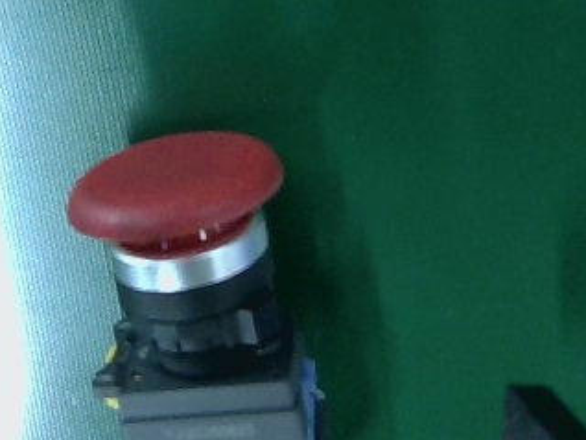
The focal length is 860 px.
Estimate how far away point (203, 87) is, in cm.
17.1
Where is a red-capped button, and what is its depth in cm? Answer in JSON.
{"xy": [172, 188], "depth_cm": 15.3}
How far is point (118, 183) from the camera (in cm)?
15.8
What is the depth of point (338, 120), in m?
0.169
